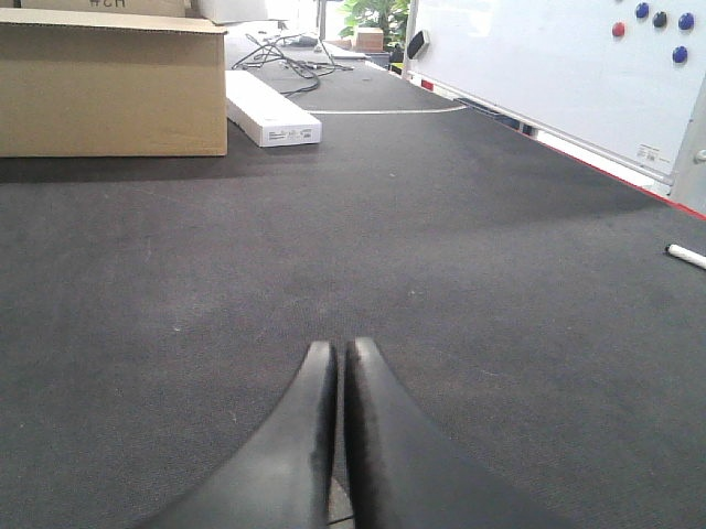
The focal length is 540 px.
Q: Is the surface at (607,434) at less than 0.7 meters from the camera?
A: yes
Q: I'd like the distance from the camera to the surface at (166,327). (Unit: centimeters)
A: about 56.1 centimeters
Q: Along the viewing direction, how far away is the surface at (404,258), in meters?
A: about 0.731 meters
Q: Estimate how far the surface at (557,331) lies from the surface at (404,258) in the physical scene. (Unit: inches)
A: about 8.4 inches
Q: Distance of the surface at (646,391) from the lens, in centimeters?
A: about 52.7 centimeters
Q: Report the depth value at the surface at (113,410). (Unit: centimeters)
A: about 45.6 centimeters
